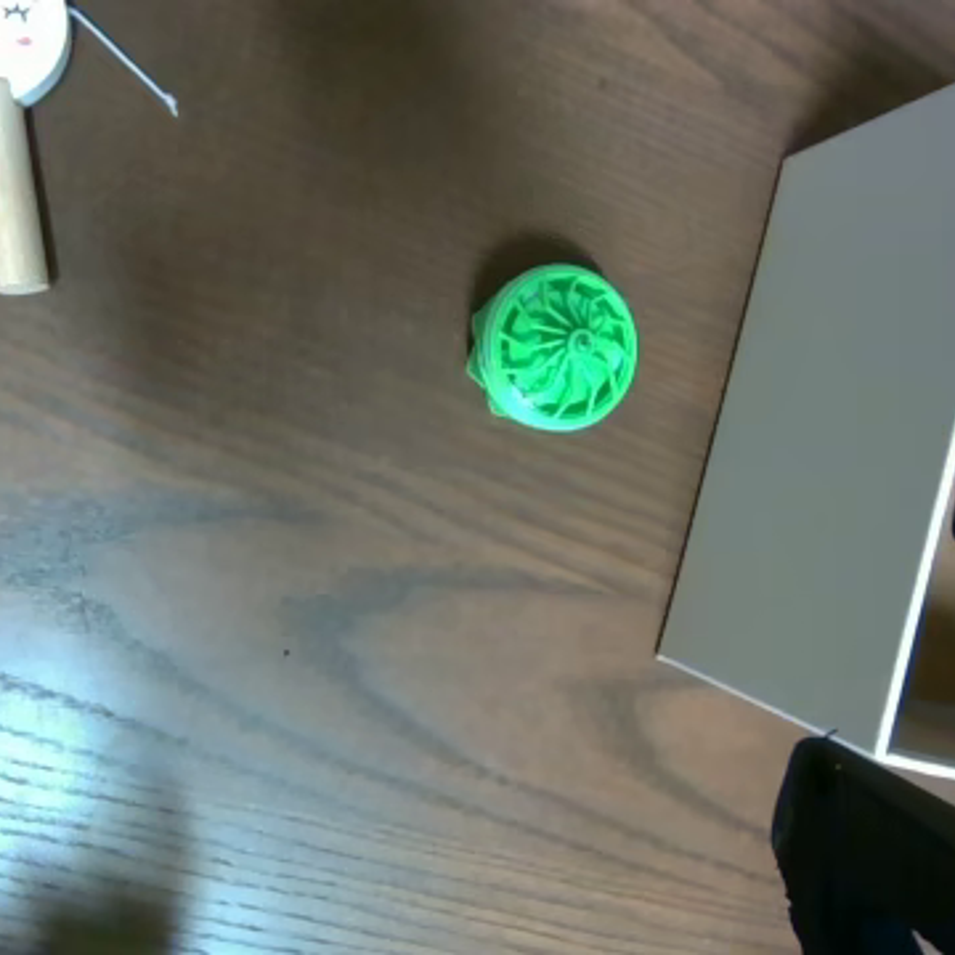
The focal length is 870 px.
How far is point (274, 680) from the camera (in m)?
0.280
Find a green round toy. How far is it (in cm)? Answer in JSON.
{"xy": [550, 367], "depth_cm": 26.4}
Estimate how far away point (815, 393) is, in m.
0.260
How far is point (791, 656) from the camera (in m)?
0.242
